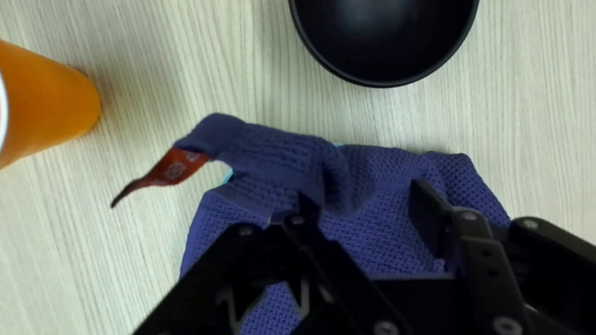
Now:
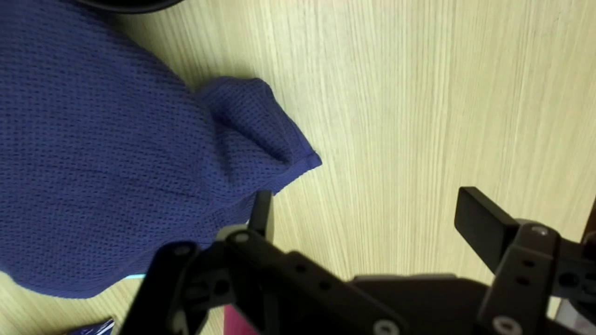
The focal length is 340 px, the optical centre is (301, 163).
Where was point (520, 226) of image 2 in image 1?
on the gripper
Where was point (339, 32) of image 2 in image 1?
[537, 112]
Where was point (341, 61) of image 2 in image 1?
[539, 141]
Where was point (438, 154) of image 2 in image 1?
out of view
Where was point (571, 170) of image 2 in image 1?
out of view
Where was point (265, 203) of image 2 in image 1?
on the gripper
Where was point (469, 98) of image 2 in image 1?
out of view
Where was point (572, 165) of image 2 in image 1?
out of view
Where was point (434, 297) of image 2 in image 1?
on the gripper
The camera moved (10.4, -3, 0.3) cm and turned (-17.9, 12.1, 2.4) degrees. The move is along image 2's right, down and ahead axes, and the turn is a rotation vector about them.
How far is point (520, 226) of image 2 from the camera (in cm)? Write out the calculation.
Same point in image 1: it moves with the camera, so can't triangulate
Depth ≈ 11.4 cm
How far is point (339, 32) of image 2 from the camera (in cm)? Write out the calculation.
Same point in image 1: (537, 112)
Lens distortion: small
With the camera's turn undone = (537, 112) rotated by (17.9, -12.1, -2.4) degrees = (455, -1)
Parallax in x = 455 - 339 = 116 px
Pixels from centre = 455 - 301 = 154 px
Depth = (focal length * move right - pixels from centre * move ahead) / parallax = (340 * 10.4 - 154 * 0.3) / 116 = (3536 - 46.2) / 116 = 3489.8 / 116 = 30.1 cm
